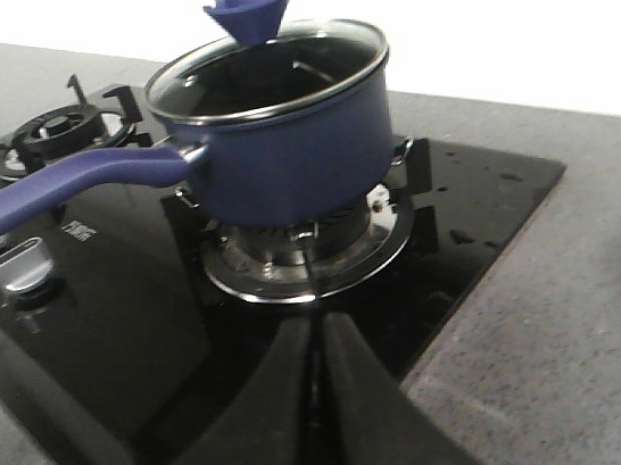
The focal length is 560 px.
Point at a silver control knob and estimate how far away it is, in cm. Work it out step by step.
Pixel: (25, 266)
Endpoints: (12, 249), (34, 287)
Size in pixels = √((34 - 12)² + (287 - 249)²) = 44 px
Real size ≈ 3.6 cm
Depth = focal length × real size / size in pixels = 560 × 3.6 / 44 = 45.8 cm
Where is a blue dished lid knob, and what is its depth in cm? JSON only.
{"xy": [250, 10], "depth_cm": 34.2}
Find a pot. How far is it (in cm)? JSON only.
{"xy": [278, 124], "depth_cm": 31.6}
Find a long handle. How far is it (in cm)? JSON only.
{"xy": [159, 166], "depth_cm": 31.6}
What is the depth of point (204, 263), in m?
0.453
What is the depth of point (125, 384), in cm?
36.7
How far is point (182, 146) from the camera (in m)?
0.333
